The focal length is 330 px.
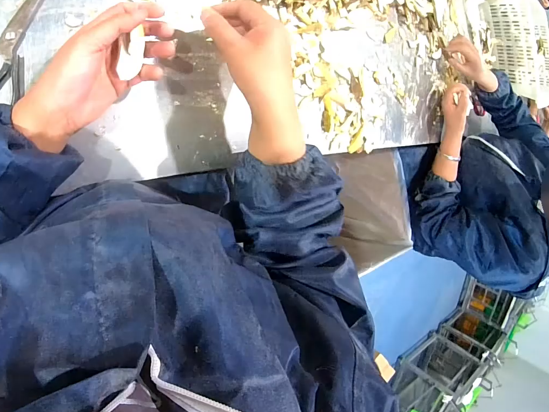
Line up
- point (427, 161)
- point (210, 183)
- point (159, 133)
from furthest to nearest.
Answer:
1. point (427, 161)
2. point (210, 183)
3. point (159, 133)

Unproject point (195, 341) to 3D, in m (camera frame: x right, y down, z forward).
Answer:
(-0.041, 0.074, 0.168)

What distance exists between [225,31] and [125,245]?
225mm

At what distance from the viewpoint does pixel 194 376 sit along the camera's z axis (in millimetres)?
161

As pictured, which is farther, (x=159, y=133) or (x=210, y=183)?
(x=210, y=183)

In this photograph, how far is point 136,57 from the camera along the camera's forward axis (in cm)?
27.7

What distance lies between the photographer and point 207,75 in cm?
36.7

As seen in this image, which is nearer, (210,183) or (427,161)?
(210,183)

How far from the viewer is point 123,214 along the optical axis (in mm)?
194

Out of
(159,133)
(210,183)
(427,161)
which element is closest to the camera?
(159,133)

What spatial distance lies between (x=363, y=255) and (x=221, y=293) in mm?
699

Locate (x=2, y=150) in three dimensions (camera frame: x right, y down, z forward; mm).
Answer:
(-189, -41, 175)

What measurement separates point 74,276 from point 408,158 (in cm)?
83.9

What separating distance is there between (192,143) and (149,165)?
0.06 meters

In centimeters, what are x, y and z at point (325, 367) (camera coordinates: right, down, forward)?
(4.1, 11.4, 21.8)

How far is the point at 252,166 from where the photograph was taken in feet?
1.13

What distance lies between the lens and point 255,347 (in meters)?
0.18

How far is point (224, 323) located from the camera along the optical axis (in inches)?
6.95

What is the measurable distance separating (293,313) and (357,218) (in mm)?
713

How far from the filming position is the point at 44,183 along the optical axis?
0.22m

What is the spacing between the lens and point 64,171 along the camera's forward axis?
250 millimetres

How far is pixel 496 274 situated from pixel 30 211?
0.84 m
